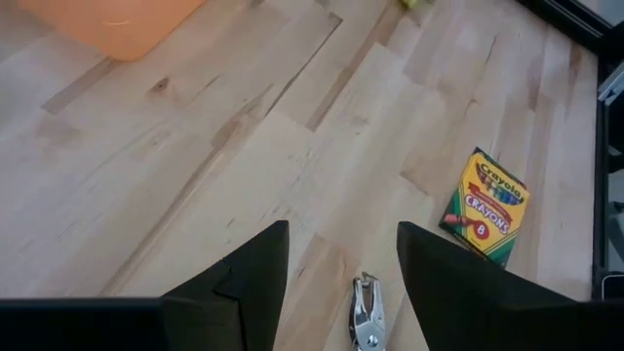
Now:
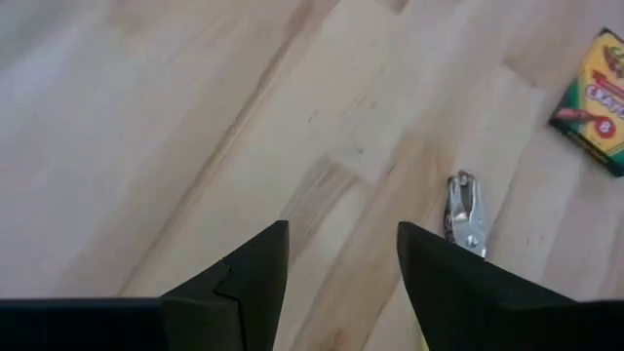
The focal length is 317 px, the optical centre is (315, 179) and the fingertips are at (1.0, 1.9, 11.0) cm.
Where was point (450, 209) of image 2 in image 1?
[354, 309]
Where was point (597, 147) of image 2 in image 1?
[476, 247]
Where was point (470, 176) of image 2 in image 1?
[371, 277]
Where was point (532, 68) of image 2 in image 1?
[424, 179]
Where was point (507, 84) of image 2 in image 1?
[404, 192]
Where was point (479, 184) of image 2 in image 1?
[379, 284]
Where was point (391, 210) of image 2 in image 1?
[301, 311]
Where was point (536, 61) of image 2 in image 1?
[427, 173]
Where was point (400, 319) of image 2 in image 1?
out of view
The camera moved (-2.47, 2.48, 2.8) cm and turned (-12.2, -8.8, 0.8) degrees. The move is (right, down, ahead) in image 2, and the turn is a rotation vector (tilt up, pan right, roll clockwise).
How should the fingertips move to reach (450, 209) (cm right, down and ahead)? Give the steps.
Match in image 1: (354, 309)
Lens distortion: small
Corrected for the turn = (354, 309) rotated by (12.2, 8.8, -0.8) degrees = (402, 237)
Parallax in x = 402 - 450 = -48 px
Pixels from centre = 402 - 315 = 87 px
Depth = (focal length * move right - pixels from centre * move ahead) / parallax = (317 * (-2.47) - 87 * 2.8) / (-48) = (-782.99 - 243.6) / (-48) = -1026.59 / (-48) = 21.4 cm
Right of the camera = (x - centre x) * depth / focal length = (450 - 315) * 21.4 / 317 = 9.1 cm
Down from the camera = (y - centre y) * depth / focal length = (209 - 179) * 21.4 / 317 = 2.0 cm
Offset = (right, down, depth) - fingertips = (9.1, 2.0, 21.4) - (1.0, 1.9, 11.0) = (8.1, 0.1, 10.4) cm
Would closing now pinch that exact spot? no
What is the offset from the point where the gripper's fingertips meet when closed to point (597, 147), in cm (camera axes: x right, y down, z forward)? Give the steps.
Match in image 1: (476, 247)
Lens distortion: small
Corrected for the turn = (476, 247) rotated by (12.2, 8.8, -0.8) degrees = (539, 179)
Parallax in x = 539 - 597 = -58 px
Pixels from centre = 539 - 315 = 224 px
Depth = (focal length * move right - pixels from centre * move ahead) / parallax = (317 * (-2.47) - 224 * 2.8) / (-58) = (-782.99 - 627.2) / (-58) = -1410.19 / (-58) = 24.3 cm
Right of the camera: about 21.9 cm
Down from the camera: about -2.5 cm
Offset = (right, down, depth) - fingertips = (21.9, -2.5, 24.3) - (1.0, 1.9, 11.0) = (20.9, -4.4, 13.3) cm
Would closing now pinch that exact spot? no
